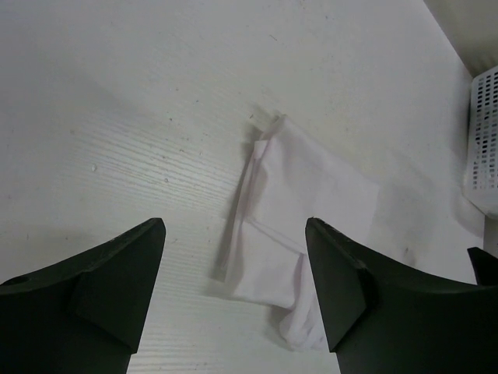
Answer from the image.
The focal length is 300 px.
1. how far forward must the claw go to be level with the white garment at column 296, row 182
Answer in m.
approx. 0.106 m
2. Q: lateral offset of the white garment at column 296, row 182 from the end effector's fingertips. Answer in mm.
55 mm right
